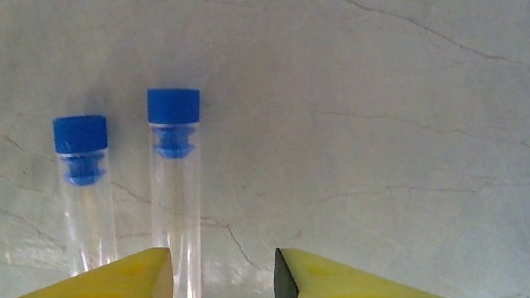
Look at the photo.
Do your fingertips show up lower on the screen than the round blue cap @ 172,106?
yes
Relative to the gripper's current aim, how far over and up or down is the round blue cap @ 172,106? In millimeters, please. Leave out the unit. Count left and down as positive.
15, -26
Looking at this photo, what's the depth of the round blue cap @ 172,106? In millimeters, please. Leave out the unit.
114
